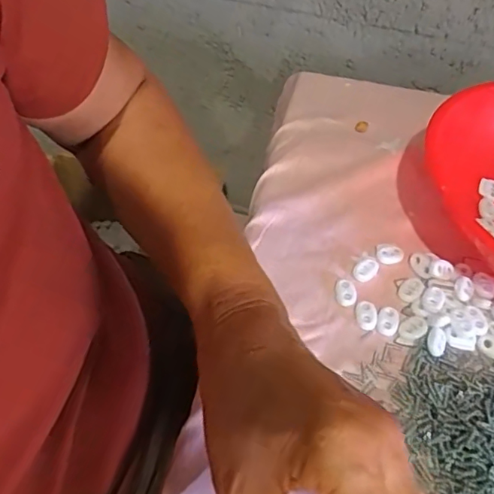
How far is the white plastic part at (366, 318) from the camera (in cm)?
36.7
